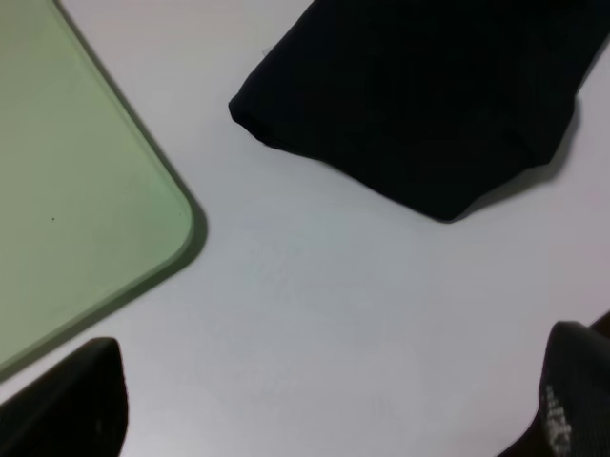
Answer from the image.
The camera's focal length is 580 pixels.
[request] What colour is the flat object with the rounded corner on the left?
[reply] It is pale green.
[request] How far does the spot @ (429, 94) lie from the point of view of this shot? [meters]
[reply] From the lens, the spot @ (429, 94) is about 0.379 m away.
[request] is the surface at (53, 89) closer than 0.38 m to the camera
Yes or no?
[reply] no
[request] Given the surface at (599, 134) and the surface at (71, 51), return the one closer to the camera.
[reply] Between the surface at (599, 134) and the surface at (71, 51), the lens is nearest to the surface at (599, 134).
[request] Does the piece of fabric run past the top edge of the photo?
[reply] Yes, it does.
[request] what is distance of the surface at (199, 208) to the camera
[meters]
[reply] The distance between the lens and the surface at (199, 208) is 0.414 m.
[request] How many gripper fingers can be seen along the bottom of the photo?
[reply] Two gripper fingers are visible.
